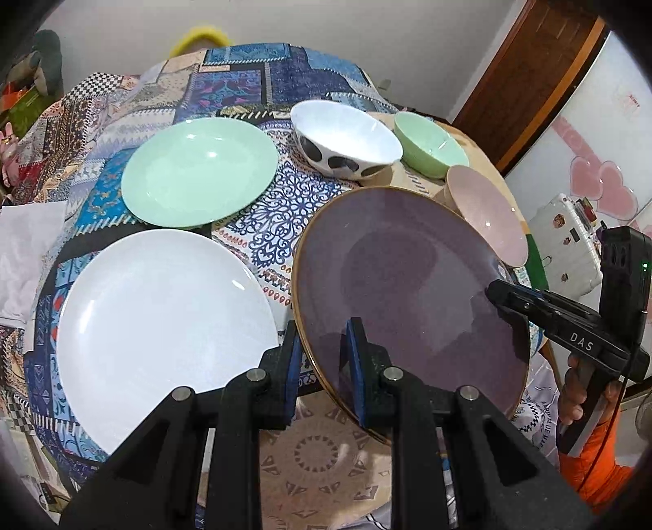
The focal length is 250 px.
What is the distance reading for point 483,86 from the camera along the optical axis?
141.6cm

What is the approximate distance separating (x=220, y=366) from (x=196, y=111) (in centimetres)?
48.2

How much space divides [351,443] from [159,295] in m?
0.182

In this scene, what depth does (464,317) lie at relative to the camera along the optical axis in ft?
0.536

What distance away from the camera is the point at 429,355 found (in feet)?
0.456

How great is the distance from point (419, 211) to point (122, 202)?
29.8 cm

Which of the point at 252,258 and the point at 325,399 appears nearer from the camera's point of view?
the point at 325,399

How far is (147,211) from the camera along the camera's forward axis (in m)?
0.193

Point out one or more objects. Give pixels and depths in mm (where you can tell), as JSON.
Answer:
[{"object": "dark purple plate", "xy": [407, 285], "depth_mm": 164}, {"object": "wooden door", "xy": [529, 81]}, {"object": "green bowl", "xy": [428, 146]}, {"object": "white plate", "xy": [163, 318], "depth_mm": 157}, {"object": "green plate", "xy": [199, 171], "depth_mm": 242}, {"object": "white appliance", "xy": [570, 244]}]

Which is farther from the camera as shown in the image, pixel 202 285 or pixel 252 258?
pixel 252 258

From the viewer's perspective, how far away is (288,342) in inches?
3.91

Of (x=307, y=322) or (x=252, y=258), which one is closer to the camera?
(x=307, y=322)

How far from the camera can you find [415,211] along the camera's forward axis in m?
0.195

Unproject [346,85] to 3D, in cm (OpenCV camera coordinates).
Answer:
(4.9, -44.2, 50.6)

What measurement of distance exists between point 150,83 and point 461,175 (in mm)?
762

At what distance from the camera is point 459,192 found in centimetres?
30.3

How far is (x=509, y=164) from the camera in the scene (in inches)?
39.87

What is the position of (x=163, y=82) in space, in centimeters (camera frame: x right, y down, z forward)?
(-44.0, -48.6, 43.0)
